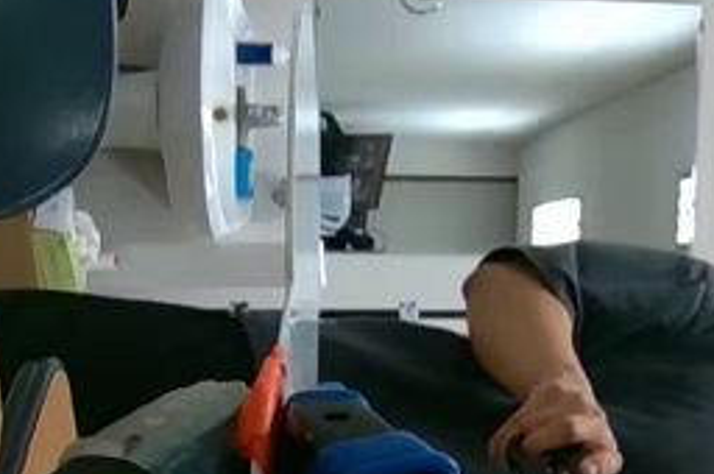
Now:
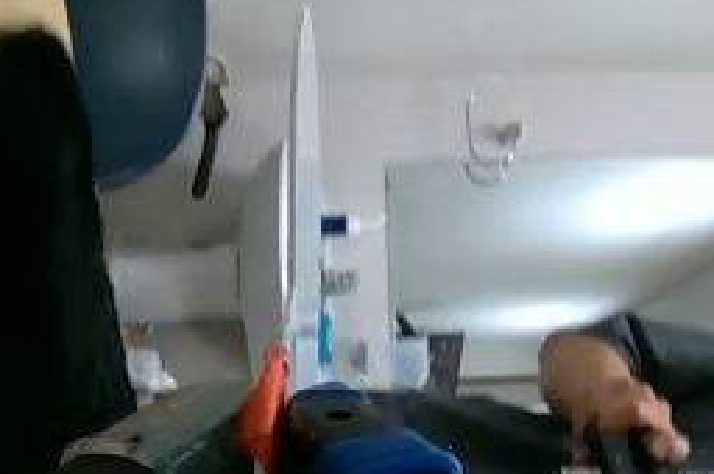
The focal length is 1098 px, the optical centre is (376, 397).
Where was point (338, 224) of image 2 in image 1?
[263, 53]
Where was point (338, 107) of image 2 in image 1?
out of view
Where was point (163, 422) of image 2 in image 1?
on the gripper
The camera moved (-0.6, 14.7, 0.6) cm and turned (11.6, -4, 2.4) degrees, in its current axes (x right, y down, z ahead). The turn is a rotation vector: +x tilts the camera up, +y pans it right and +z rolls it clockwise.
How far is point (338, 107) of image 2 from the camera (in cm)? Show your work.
Same point in image 1: out of view, so can't triangulate
Depth ~ 264.8 cm
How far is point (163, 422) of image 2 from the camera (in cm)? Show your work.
Same point in image 1: it moves with the camera, so can't triangulate
Depth ~ 10.7 cm
